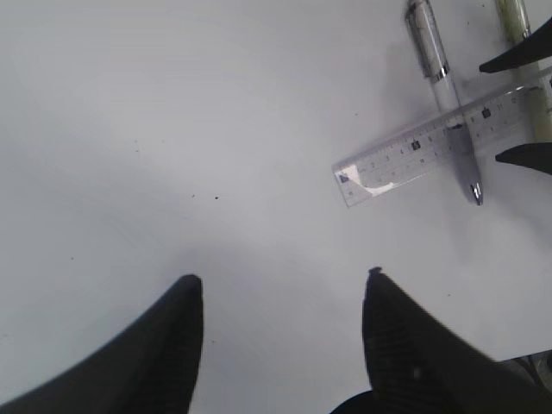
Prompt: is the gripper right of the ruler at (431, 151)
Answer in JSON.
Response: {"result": false}

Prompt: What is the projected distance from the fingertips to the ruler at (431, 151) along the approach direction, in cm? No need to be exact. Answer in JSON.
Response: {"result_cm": 15}

